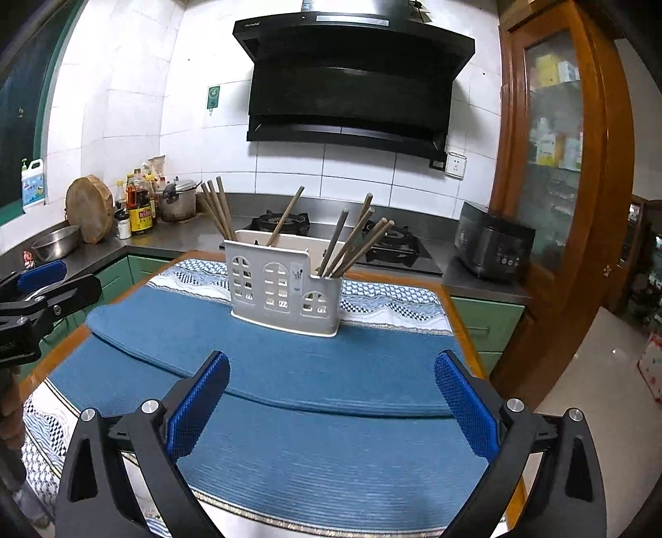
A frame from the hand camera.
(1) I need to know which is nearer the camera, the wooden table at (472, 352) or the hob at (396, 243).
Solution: wooden table
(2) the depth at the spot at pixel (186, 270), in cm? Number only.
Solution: 57.0
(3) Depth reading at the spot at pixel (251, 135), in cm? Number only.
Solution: 99.4
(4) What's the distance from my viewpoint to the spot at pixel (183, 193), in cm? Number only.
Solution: 101.5
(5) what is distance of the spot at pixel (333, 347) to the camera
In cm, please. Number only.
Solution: 38.5
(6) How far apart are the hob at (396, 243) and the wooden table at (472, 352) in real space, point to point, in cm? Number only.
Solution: 57.2
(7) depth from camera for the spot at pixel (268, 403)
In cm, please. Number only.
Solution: 28.4
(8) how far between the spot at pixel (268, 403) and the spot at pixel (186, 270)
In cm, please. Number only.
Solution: 44.2
